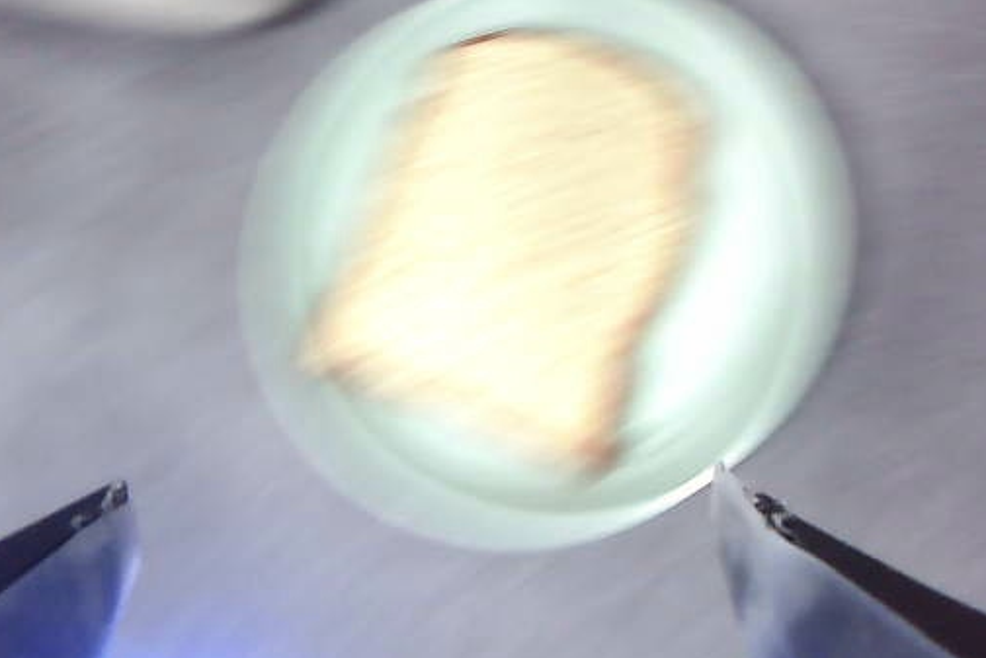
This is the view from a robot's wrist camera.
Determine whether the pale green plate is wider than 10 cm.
yes
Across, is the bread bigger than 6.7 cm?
yes
